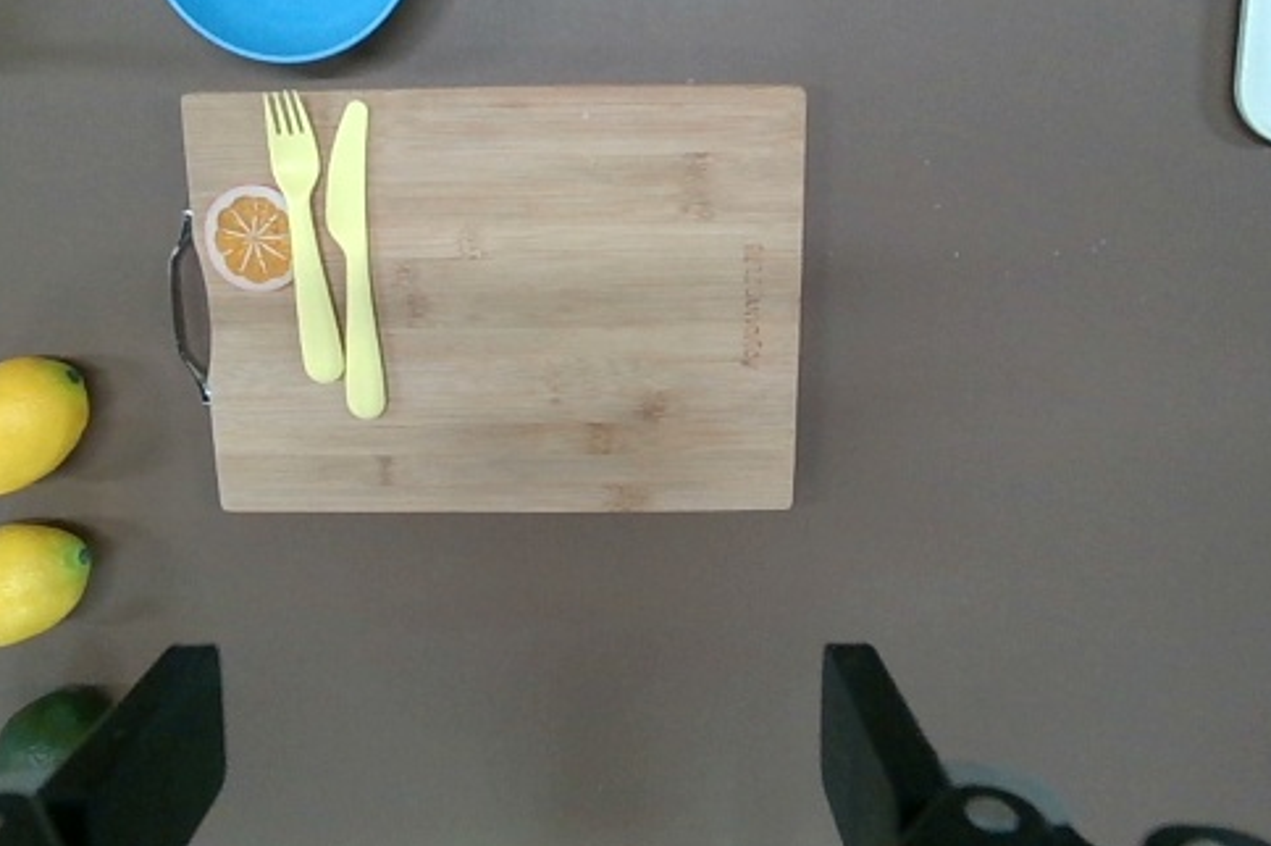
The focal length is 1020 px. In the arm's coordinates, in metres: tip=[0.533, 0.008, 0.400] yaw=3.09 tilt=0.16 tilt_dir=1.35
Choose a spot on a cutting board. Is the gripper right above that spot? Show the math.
Cutting board: at (589, 245)
Where the gripper would land: (588, 217)
Error right in the picture ≈ 0.000 m
Error up in the picture ≈ -0.015 m
Picture right, in the arm's axes = (cos(yaw), sin(yaw)) = (cos(3.09), sin(3.09)) = (-0.999, 0.052)
Picture up, in the arm's axes = (-sin(yaw), cos(yaw)) = (-0.052, -0.999)
Move = error right * picture right + error up * picture up = 0.000 * (-0.999, 0.052) + (-0.015) * (-0.052, -0.999) = (0.001, 0.015) m
Goal = tip + move = (0.533, 0.008) + (0.001, 0.015) = (0.534, 0.023) m
Length of the move = sqrt(0.001^2 + 0.015^2) = 0.015 m
Lined up (within 0.02 m)? 0.015 < 0.02, so yes
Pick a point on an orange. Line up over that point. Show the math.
Orange: at (250, 258)
Where the gripper would land: (588, 217)
Error right in the picture ≈ -0.182 m
Error up in the picture ≈ -0.017 m
Picture right, in the arm's axes = (cos(yaw), sin(yaw)) = (cos(3.09), sin(3.09)) = (-0.999, 0.052)
Picture up, in the arm's axes = (-sin(yaw), cos(yaw)) = (-0.052, -0.999)
Move = error right * picture right + error up * picture up = -0.182 * (-0.999, 0.052) + (-0.017) * (-0.052, -0.999) = (0.183, 0.008) m
Goal = tip + move = (0.533, 0.008) + (0.183, 0.008) = (0.716, 0.016) m
Length of the move = sqrt(0.183^2 + 0.008^2) = 0.183 m
Lined up before the move (within 0.02 m)? 0.183 >= 0.02, so no
